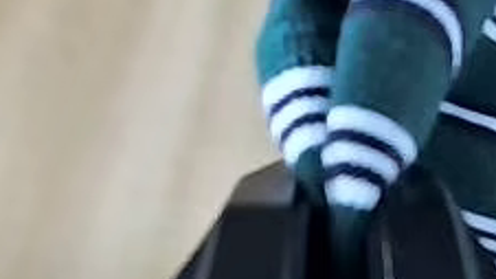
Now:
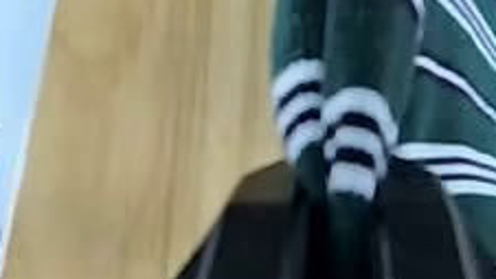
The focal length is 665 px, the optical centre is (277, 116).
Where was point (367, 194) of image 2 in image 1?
on the gripper
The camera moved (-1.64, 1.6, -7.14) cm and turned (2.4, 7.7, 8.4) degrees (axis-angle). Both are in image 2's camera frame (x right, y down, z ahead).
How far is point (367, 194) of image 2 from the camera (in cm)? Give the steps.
In image 1: it moves with the camera, so can't triangulate
Depth ≈ 7.6 cm
